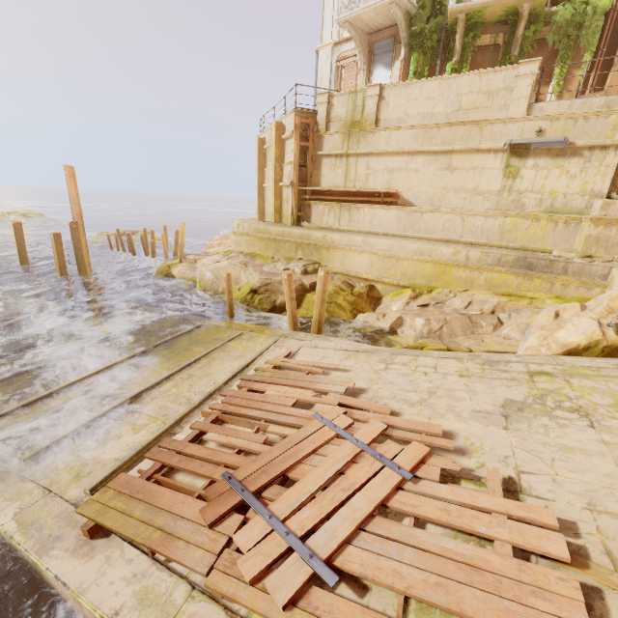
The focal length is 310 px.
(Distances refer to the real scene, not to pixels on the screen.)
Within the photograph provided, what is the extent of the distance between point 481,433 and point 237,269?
1137cm

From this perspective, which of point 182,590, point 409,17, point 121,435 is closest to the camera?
point 182,590

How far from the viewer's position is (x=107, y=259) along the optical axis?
23.7 m

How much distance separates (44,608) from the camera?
362 centimetres

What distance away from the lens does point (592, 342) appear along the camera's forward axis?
21.8 feet

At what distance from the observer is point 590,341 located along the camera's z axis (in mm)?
6656

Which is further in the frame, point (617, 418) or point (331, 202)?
point (331, 202)

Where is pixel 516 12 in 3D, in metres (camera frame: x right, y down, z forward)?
(8.47, -12.15, 12.64)

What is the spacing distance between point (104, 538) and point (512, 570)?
4.39 metres

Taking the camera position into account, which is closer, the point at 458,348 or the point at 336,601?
the point at 336,601

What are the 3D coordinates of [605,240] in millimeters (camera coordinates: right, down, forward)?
(8739, -2003, 9094)

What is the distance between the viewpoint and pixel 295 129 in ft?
45.5

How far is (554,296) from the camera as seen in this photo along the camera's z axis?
897cm

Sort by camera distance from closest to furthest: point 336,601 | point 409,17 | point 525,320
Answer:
point 336,601 → point 525,320 → point 409,17

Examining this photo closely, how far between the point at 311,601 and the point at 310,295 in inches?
390

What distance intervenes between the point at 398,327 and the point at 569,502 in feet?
21.8

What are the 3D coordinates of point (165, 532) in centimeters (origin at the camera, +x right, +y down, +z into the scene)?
(-162, 253, 349)

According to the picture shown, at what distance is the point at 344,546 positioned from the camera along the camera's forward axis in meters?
3.11

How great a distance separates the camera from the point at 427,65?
588 inches

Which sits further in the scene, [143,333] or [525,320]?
[143,333]

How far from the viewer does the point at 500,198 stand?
427 inches

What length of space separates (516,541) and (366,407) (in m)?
2.68

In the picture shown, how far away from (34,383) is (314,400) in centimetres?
649
